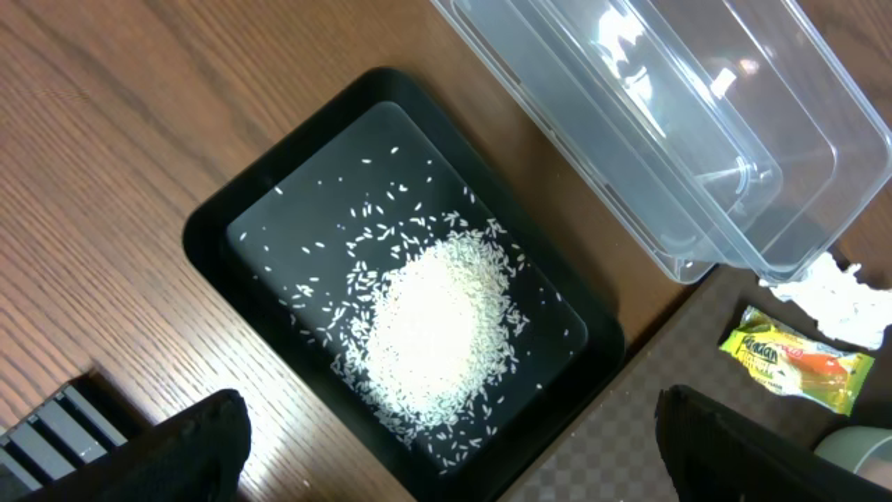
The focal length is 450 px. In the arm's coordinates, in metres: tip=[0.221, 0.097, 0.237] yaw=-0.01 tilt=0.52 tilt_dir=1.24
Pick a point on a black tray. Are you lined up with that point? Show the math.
Black tray: at (286, 204)
Going straight down, the gripper lands at: (388, 307)
Error right in the picture ≈ -0.075 m
Error up in the picture ≈ 0.073 m
Picture right, in the arm's axes = (cos(yaw), sin(yaw)) = (cos(-0.01), sin(-0.01)) = (1.000, -0.010)
Picture up, in the arm's axes = (-sin(yaw), cos(yaw)) = (0.010, 1.000)
Move = error right × picture right + error up × picture up = -0.075 × (1.000, -0.010) + 0.073 × (0.010, 1.000) = (-0.074, 0.074) m
Target = tip + move = (0.221, 0.097) + (-0.074, 0.074) = (0.147, 0.171) m
Distance to move = √((-0.074)² + 0.074²) = 0.105 m
Lined up (within 0.02 m)? 0.105 ≥ 0.02, so no
